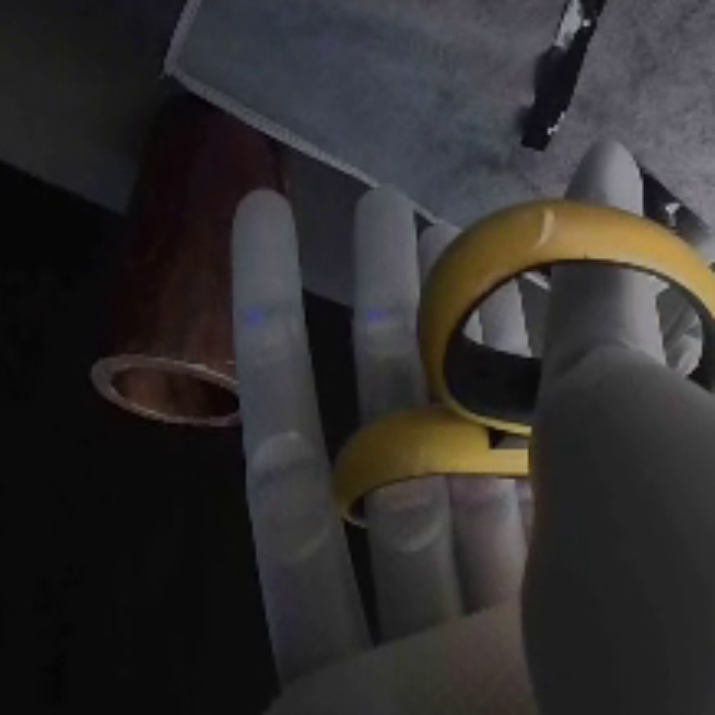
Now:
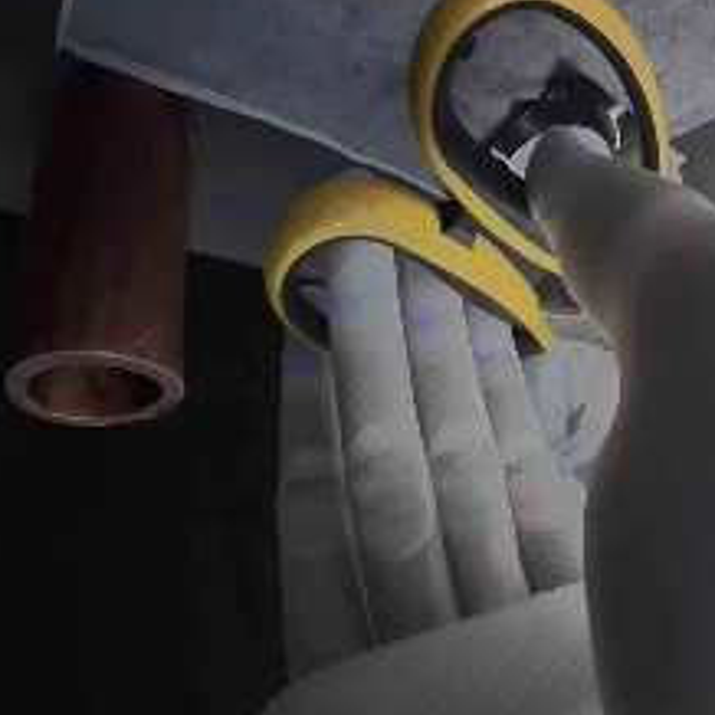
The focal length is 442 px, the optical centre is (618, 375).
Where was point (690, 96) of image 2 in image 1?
out of view
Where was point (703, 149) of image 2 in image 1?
out of view
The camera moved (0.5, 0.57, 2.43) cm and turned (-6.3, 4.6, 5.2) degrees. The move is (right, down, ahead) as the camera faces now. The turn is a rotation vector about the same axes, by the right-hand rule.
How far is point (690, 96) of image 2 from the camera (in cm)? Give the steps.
Match in image 1: out of view, so can't triangulate
Depth ≈ 27.7 cm
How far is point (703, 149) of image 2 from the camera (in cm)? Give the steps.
Match in image 1: out of view, so can't triangulate
Depth ≈ 34.2 cm
